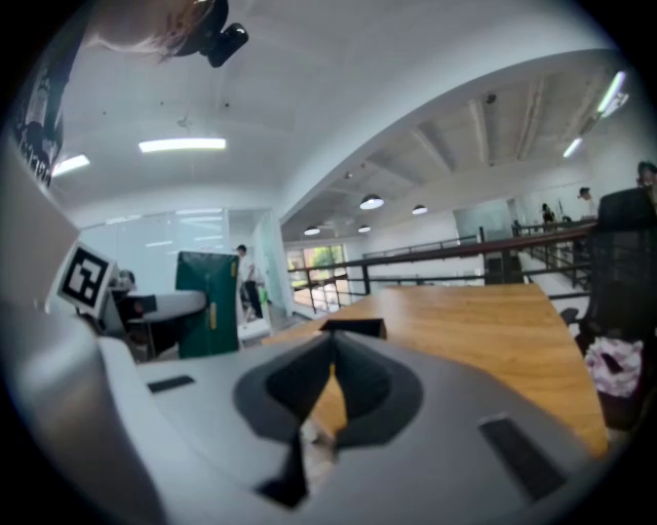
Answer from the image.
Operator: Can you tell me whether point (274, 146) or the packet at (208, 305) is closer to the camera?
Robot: The packet at (208, 305).
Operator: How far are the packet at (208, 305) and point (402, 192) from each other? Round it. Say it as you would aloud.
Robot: Seven hundred sixty-three centimetres.
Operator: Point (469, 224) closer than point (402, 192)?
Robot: Yes.
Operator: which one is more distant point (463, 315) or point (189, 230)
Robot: Point (189, 230).
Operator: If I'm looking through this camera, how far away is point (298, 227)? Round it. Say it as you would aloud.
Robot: Six hundred forty-nine centimetres.
